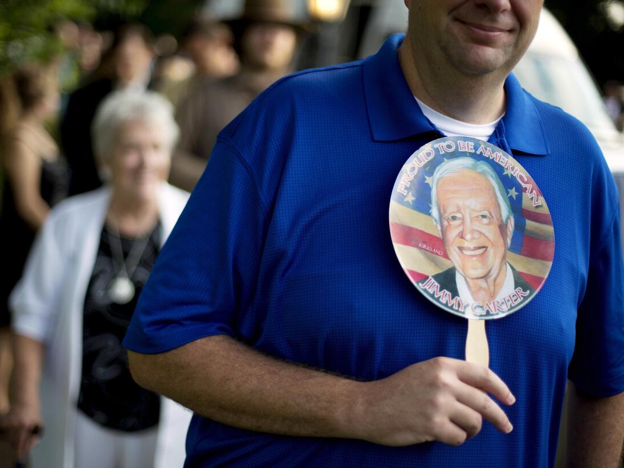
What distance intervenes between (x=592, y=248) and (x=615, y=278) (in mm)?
88

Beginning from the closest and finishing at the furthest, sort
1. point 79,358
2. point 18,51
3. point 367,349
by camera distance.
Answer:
point 367,349 < point 79,358 < point 18,51

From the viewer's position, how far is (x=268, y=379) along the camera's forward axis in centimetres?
157

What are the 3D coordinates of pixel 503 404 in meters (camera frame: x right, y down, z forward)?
(0.35, 0.31, 1.66)

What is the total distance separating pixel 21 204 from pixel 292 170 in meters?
4.17

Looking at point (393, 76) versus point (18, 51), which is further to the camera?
point (18, 51)

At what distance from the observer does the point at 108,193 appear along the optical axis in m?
3.66

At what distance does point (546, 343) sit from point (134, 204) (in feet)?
7.40

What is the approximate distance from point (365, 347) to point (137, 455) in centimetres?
192

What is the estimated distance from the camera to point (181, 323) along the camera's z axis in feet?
5.26

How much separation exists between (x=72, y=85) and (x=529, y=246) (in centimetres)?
1122

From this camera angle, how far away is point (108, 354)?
10.9 ft

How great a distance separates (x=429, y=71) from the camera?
175 cm

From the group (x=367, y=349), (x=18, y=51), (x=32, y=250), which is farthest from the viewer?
(x=18, y=51)

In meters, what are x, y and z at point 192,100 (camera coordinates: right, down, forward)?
(-0.66, -0.73, 4.96)

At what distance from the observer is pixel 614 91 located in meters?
18.4

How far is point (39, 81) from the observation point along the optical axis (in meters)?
5.93

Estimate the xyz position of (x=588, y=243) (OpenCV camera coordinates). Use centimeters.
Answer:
(55, 2, 182)

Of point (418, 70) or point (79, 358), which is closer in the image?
point (418, 70)

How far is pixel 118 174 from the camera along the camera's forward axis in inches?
144

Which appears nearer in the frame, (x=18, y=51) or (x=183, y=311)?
(x=183, y=311)

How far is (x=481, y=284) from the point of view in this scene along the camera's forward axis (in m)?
1.60

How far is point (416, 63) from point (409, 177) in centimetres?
29
